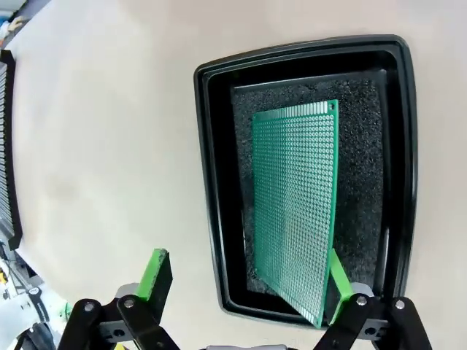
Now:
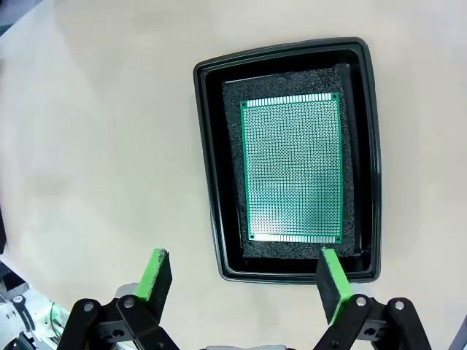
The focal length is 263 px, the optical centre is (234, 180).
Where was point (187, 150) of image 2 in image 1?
[193, 164]
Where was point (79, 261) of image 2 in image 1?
[87, 265]
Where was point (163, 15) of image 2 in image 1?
[171, 10]
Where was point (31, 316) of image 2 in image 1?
[45, 308]
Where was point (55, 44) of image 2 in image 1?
[68, 42]
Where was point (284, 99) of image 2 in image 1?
[304, 110]
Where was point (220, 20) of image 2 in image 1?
[232, 15]
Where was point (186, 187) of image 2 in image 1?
[191, 204]
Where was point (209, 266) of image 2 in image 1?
[213, 291]
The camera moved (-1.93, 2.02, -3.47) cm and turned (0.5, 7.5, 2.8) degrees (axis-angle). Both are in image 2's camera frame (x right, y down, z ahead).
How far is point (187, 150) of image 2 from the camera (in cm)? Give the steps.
Match in image 1: (193, 164)
Lens distortion: small
Corrected for the turn = (193, 164) rotated by (-0.5, -7.5, -2.8) degrees = (156, 169)
Shift in x = 156 - 187 = -31 px
Pixels from centre = 156 - 234 = -78 px
Depth = (focal length · move right - pixels from centre · move ahead) / shift = (263 · (-1.93) - (-78) · (-3.47)) / (-31) = (-507.59 - 270.66) / (-31) = -778.25 / (-31) = 25.1 cm
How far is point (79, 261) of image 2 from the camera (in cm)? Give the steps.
Match in image 1: (87, 265)
Lens distortion: too large to triangulate
Estimated depth ≈ 34.8 cm
